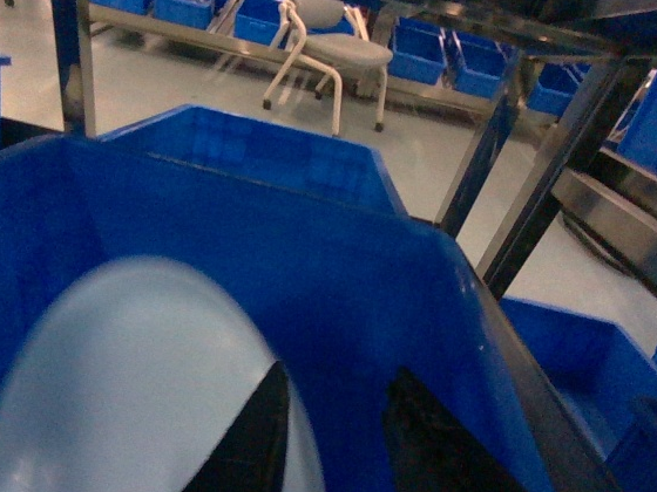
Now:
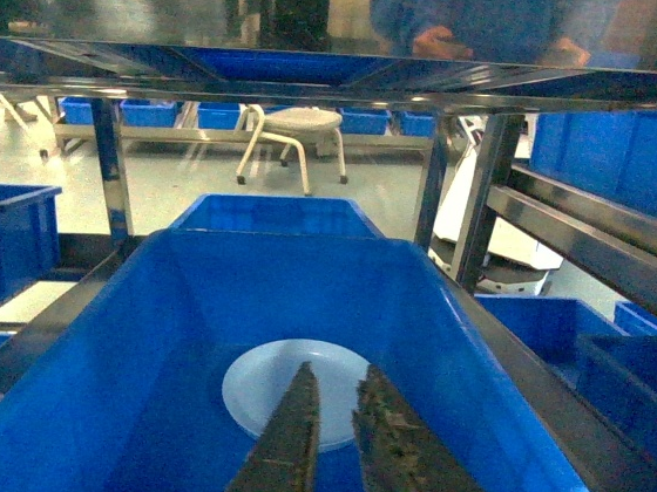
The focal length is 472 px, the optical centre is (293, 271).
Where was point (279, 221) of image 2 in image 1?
[279, 158]
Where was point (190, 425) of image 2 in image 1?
hidden
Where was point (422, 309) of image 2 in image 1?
[438, 354]
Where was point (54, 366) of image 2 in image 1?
out of view
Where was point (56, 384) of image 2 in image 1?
out of view
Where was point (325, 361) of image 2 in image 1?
hidden
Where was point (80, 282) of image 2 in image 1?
out of view
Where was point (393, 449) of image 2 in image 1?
on the gripper
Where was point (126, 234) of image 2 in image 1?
[84, 136]
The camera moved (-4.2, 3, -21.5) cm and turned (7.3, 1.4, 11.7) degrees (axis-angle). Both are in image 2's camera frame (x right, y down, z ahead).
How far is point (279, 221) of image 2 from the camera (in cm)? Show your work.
In image 1: (279, 158)
Lens distortion: small
With the camera's turn undone = (279, 158) rotated by (-7.3, -1.4, -11.7) degrees = (252, 226)
Parallax in x = 252 - 279 = -27 px
Pixels from centre = 252 - 293 = -41 px
Depth = (focal length · move right - pixels from centre · move ahead) / parallax = (472 · (-4.2) - (-41) · (-21.5)) / (-27) = (-1982.4 - 881.5) / (-27) = -2863.9 / (-27) = 106.1 cm
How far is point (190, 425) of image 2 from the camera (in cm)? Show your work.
In image 1: hidden, so can't triangulate
Depth by eye ≈ 50.0 cm
